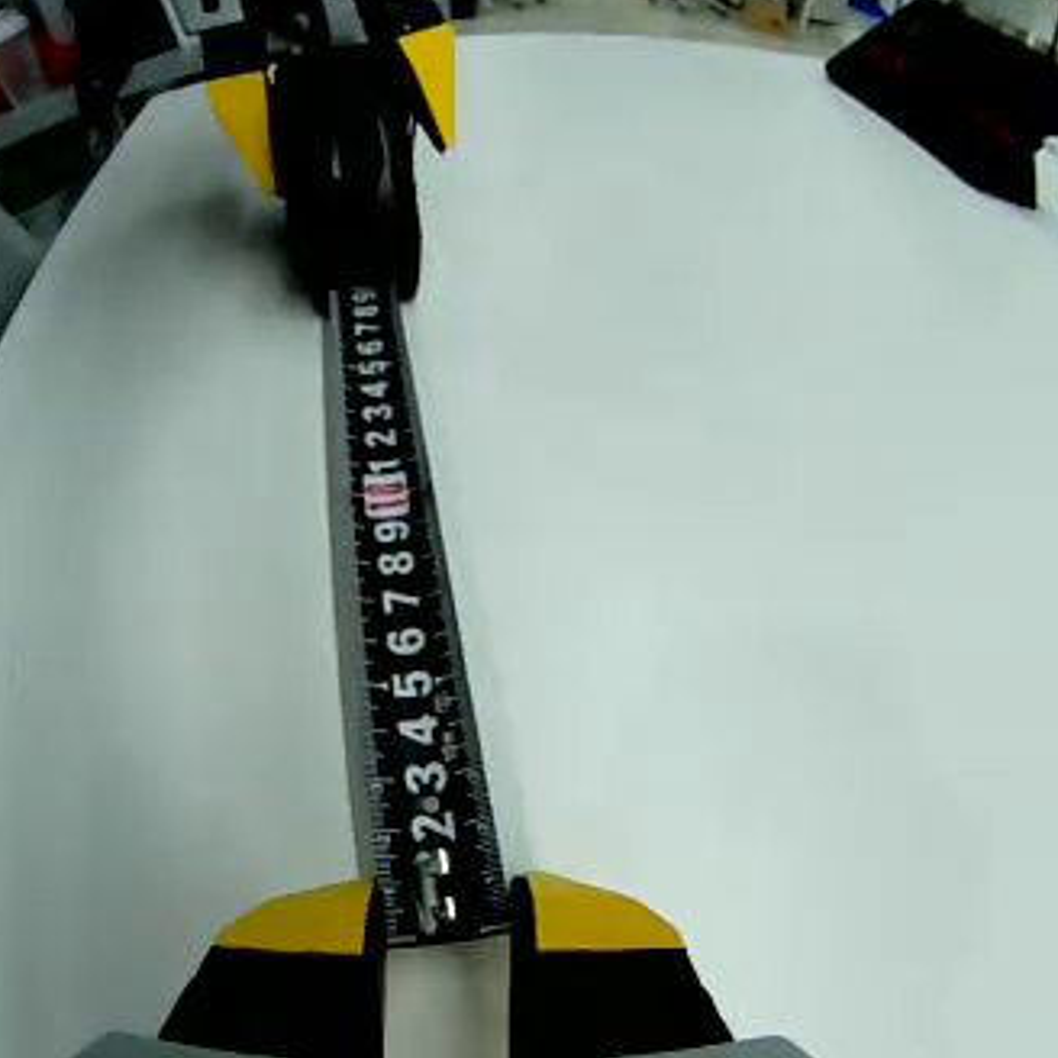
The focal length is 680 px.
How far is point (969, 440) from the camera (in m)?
0.18
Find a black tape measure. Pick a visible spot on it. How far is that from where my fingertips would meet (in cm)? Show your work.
Where the fingertips would meet: pixel (465, 856), depth: about 12.5 cm
Black tape measure: pixel (437, 869), depth: about 11.5 cm
Forward = object depth - fingertip depth = 11.5 - 12.5 = -1.0 cm
Right of the fingertips: about -0.6 cm
Down from the fingertips: about -0.2 cm
Total distance = sqrt(forward^2 + right^2 + down^2) = sqrt((-1.0)^2 + (-0.6)^2 + (-0.2)^2) = 1.2 cm
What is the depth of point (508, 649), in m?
0.15
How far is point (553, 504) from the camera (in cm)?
17.6
